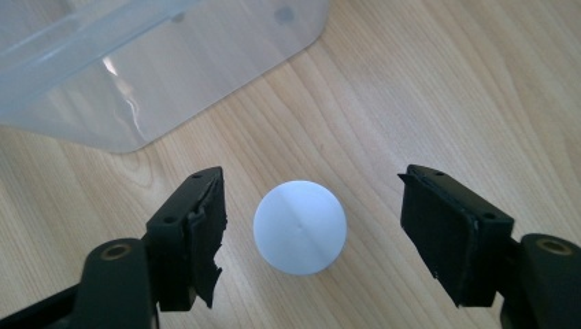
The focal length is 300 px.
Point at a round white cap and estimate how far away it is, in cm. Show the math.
Position in the image: (299, 226)
Edge pixels: (258, 206), (341, 248)
Size in the image = √((341 - 258)² + (248 - 206)²) = 93 px
Actual size ≈ 4.0 cm
Distance = focal length × actual size / size in the image = 300 × 4.0 / 93 = 12.9 cm
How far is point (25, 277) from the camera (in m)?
0.18
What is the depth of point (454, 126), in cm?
18.8
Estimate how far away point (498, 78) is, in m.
0.19
